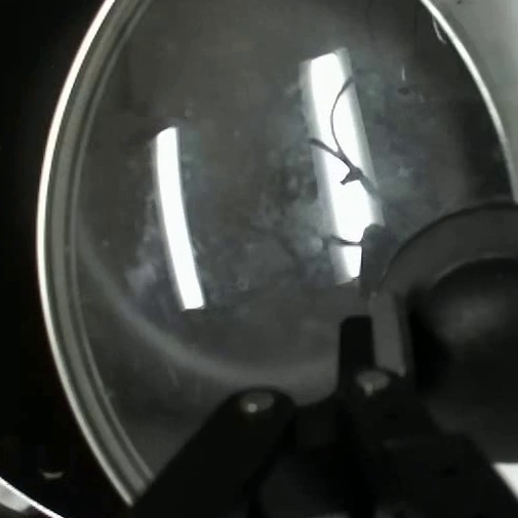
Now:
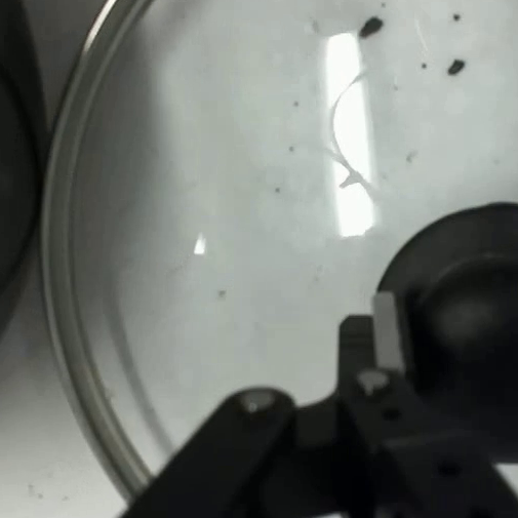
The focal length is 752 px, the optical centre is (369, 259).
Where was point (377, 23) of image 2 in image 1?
out of view
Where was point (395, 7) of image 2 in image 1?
out of view
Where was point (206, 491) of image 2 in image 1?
on the gripper
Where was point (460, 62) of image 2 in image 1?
out of view
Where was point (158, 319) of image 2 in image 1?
out of view
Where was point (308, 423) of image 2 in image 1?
on the gripper
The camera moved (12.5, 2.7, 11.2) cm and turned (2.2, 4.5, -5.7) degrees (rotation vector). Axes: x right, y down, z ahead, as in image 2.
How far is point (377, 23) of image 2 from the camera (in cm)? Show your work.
Same point in image 1: out of view, so can't triangulate
Depth ≈ 20.4 cm
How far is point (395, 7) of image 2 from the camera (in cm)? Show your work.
Same point in image 1: out of view, so can't triangulate
Depth ≈ 20.3 cm
